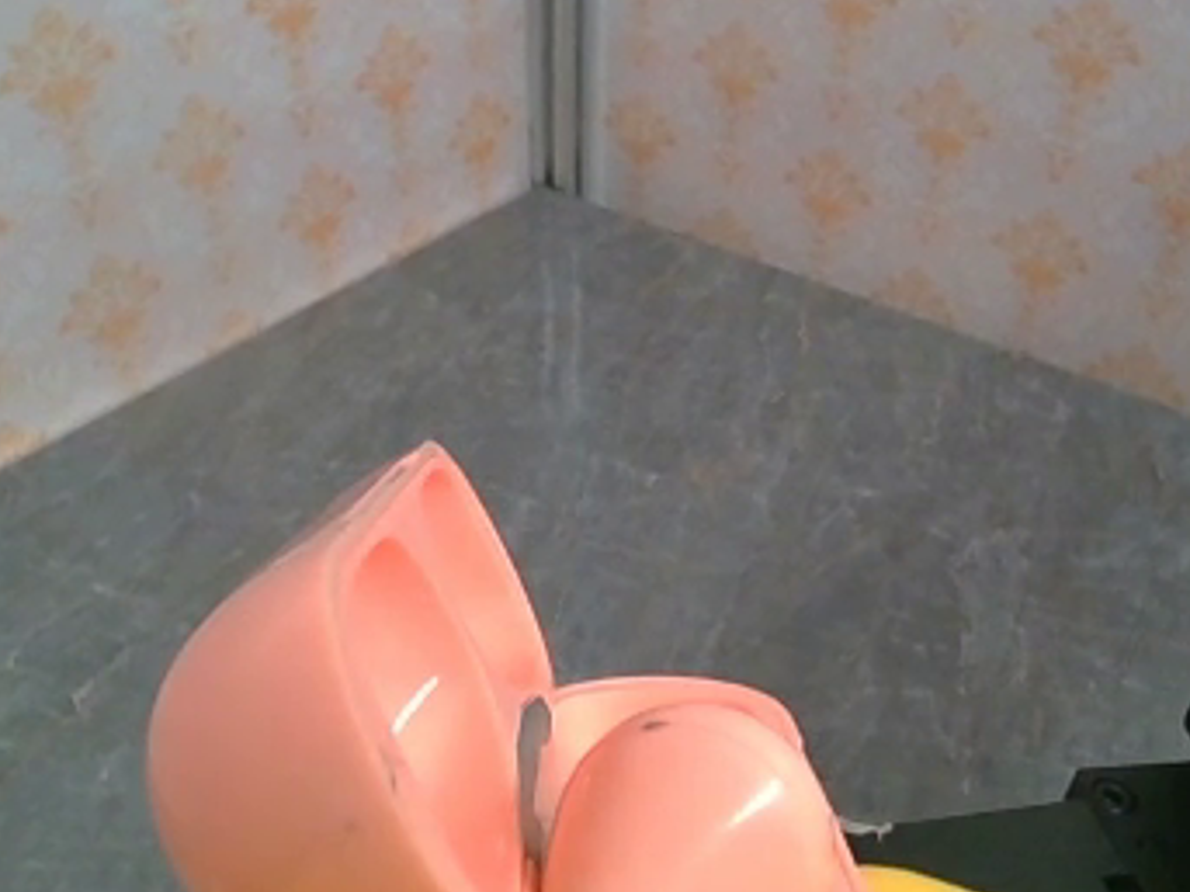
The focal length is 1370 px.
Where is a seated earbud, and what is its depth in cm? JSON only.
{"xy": [692, 869], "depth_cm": 6.4}
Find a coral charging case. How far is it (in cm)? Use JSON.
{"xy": [334, 713], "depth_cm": 5.7}
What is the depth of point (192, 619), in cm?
55.8
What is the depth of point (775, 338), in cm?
76.1
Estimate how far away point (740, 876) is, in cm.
6.5
